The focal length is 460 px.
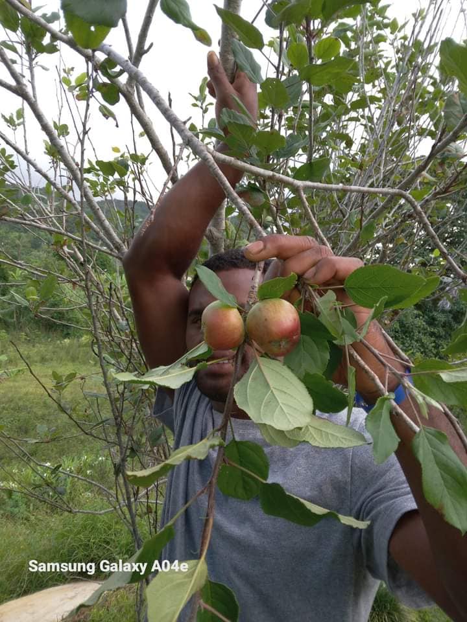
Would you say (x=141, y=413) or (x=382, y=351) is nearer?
(x=382, y=351)

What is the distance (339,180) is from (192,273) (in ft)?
3.25

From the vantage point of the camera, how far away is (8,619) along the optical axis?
2.79 meters

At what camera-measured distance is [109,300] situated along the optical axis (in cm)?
209

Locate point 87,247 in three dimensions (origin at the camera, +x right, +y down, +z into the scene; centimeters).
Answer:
(-68, -30, 218)

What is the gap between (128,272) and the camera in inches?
64.5

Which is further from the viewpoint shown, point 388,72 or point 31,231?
point 388,72

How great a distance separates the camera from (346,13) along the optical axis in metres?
1.15

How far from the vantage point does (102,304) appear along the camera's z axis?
268 cm

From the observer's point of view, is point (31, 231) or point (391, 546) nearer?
point (391, 546)

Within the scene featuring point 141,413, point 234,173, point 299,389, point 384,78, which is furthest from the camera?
point 141,413

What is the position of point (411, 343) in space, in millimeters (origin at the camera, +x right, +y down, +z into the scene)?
(3907, 719, 10156)

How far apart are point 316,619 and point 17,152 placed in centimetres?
181

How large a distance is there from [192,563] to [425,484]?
28 cm

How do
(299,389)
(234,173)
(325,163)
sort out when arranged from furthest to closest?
(234,173) → (325,163) → (299,389)

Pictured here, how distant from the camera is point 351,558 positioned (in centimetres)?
124

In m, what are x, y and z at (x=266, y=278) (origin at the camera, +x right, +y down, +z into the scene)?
(0.06, -0.06, 0.88)

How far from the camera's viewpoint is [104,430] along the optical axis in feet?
7.51

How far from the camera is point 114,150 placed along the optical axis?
3.01 meters

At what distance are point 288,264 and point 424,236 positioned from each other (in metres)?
2.22

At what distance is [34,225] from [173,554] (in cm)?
123

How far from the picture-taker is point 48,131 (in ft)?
4.42

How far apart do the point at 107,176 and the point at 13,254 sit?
8811 mm
